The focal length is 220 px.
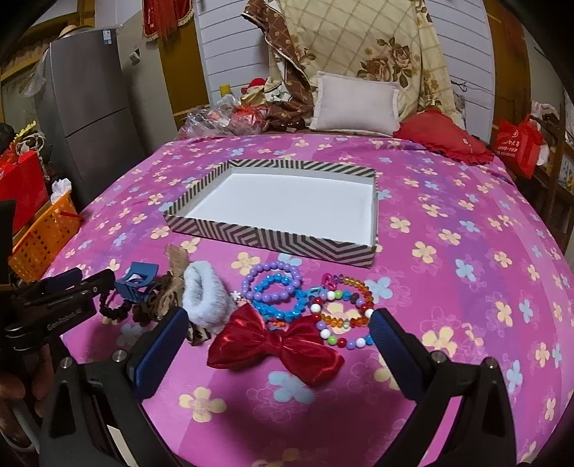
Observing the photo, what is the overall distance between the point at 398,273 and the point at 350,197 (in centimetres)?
17.9

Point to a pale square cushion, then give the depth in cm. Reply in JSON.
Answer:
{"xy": [354, 102], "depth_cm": 79.4}

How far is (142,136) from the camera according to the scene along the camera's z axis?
1.44 meters

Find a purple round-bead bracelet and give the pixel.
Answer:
[273, 282]

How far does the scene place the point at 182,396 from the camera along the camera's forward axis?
0.16m

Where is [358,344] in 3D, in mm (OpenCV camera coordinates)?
(76, 90, 178)

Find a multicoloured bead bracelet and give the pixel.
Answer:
(341, 316)

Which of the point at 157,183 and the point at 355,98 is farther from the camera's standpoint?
the point at 355,98

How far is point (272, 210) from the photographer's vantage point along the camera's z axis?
14.33 inches

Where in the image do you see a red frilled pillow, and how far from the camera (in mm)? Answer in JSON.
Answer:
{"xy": [442, 138], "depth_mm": 537}

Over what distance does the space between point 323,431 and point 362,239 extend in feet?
0.79

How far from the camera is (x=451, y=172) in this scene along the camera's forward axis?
0.44 m

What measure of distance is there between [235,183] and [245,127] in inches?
23.19

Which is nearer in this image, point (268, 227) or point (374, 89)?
point (268, 227)

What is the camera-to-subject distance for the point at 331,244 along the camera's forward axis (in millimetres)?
245

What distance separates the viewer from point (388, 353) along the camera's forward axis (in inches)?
3.25

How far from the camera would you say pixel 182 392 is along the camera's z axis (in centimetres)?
16.3

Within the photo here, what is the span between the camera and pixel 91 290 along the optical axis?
14.2 centimetres

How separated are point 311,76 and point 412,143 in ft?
2.16

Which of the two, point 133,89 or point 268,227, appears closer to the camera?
point 268,227

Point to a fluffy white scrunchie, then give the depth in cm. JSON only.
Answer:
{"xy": [205, 294], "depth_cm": 18.5}

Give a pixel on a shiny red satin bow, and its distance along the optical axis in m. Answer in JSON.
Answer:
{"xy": [276, 345], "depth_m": 0.169}

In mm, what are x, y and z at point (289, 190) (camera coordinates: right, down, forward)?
(24, -105, 407)
